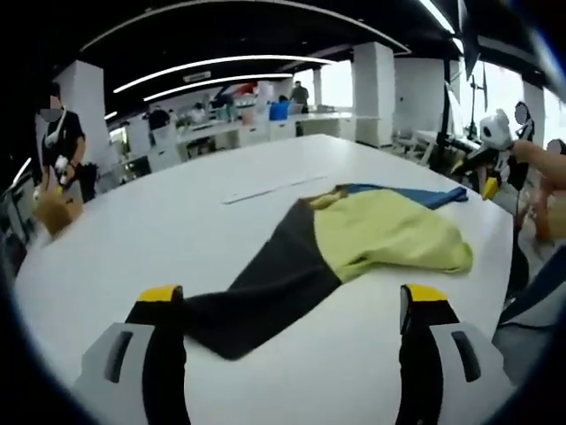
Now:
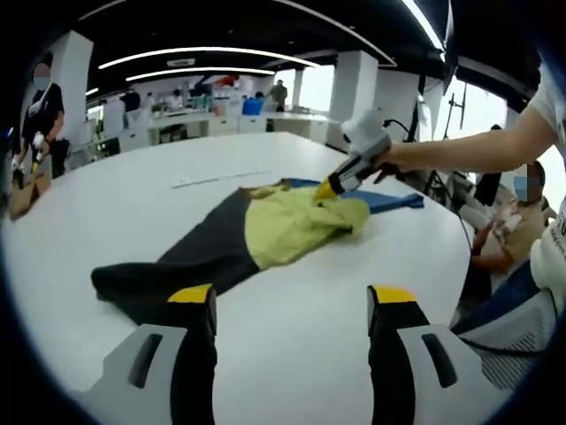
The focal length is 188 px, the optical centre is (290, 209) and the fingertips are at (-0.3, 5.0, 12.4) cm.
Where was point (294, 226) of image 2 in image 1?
[365, 234]
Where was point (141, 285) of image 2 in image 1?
[222, 317]
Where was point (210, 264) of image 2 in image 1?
[295, 282]
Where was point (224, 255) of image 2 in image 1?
[306, 272]
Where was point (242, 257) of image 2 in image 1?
[323, 271]
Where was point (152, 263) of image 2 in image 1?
[228, 291]
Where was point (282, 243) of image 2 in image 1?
[359, 253]
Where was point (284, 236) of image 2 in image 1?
[359, 246]
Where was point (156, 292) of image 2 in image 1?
[240, 322]
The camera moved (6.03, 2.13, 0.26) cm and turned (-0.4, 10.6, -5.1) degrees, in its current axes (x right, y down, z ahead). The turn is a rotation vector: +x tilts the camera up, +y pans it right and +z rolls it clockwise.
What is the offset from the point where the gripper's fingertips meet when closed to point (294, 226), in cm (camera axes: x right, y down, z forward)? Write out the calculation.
Match in image 1: (365, 234)
Lens distortion: too large to triangulate
Depth by eye ≈ 32.4 cm
Right of the camera = (x - centre x) · depth / focal length = (294 - 290) · 32.4 / 188 = 0.7 cm
Down from the camera = (y - centre y) · depth / focal length = (226 - 209) · 32.4 / 188 = 2.9 cm
Offset = (right, down, depth) - fingertips = (0.7, 2.9, 32.4) - (-0.3, 5.0, 12.4) = (1.0, -2.1, 20.0) cm
Between the fingers? no
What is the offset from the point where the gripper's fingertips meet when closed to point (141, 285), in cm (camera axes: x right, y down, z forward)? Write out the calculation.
Match in image 1: (222, 317)
Lens distortion: too large to triangulate
Depth by eye ≈ 15.9 cm
Right of the camera ≈ -17.9 cm
Down from the camera ≈ 9.1 cm
Offset = (right, down, depth) - fingertips = (-17.9, 9.1, 15.9) - (-0.3, 5.0, 12.4) = (-17.6, 4.1, 3.5) cm
Between the fingers? no
